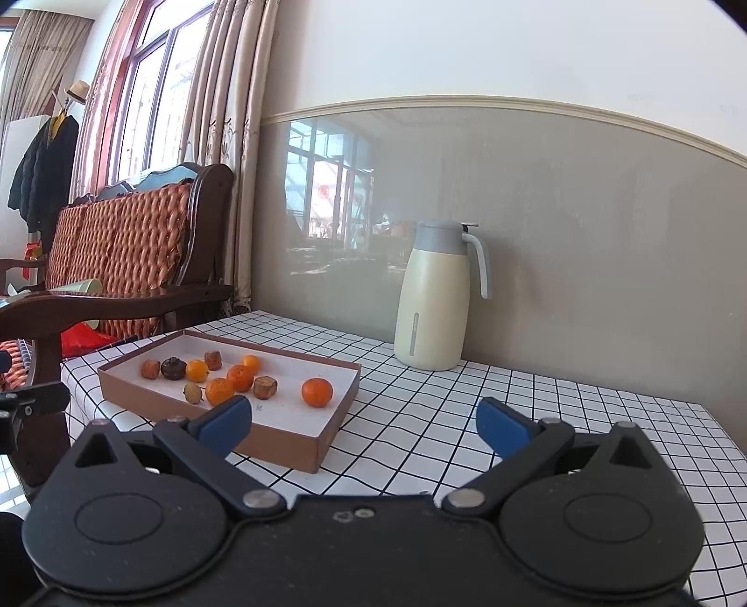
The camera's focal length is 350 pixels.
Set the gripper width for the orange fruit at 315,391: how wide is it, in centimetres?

4.2 cm

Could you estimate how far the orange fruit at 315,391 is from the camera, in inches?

17.8 in

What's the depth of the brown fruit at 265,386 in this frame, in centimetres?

45.8 cm

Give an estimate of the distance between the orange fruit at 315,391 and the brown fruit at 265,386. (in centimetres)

7.0 cm

